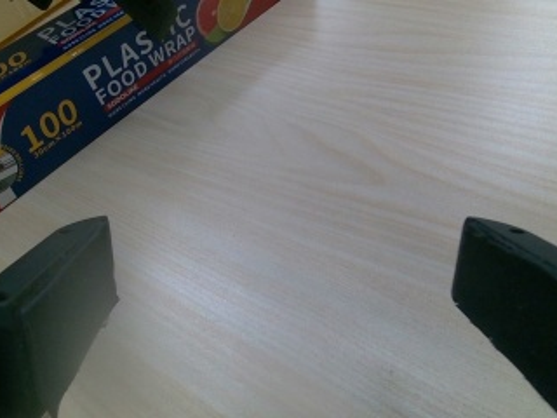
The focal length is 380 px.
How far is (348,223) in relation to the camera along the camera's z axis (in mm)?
186

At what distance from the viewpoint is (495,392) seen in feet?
0.460

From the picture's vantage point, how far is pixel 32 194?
0.703 ft

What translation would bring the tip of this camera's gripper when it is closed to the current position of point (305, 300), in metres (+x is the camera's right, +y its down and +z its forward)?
(0.012, 0.033, 0.052)

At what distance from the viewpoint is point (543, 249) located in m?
0.078

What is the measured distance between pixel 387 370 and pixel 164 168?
0.154 meters

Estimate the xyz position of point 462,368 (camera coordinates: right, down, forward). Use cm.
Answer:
(6.8, 5.9, 14.6)

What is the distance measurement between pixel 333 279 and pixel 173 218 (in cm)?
8.8

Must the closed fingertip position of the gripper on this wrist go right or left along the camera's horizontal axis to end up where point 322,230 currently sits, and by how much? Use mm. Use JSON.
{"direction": "right", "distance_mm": 21}

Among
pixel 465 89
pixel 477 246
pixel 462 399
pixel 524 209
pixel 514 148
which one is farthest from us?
pixel 465 89

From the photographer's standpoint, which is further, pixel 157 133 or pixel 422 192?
pixel 157 133

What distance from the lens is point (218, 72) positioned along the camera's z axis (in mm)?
266

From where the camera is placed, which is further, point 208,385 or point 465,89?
point 465,89

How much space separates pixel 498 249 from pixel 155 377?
13.3 cm

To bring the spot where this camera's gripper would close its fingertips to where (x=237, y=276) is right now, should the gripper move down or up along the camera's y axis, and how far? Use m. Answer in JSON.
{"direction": "down", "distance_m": 0.025}

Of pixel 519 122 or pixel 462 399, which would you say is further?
pixel 519 122

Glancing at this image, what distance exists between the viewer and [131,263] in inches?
7.18

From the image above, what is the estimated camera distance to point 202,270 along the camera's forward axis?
17.7cm

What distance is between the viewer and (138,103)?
0.820 feet

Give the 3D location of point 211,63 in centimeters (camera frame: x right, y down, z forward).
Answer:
(-4.9, -10.6, 27.2)

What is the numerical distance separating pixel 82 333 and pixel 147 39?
0.708ft

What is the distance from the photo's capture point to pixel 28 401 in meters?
0.059

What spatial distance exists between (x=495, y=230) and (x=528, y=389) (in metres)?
0.089

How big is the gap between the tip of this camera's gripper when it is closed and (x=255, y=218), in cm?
8.0

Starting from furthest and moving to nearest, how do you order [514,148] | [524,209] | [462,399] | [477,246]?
1. [514,148]
2. [524,209]
3. [462,399]
4. [477,246]

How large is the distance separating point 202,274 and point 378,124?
0.427 ft

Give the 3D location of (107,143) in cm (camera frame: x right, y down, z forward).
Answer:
(-11.0, -4.2, 23.4)
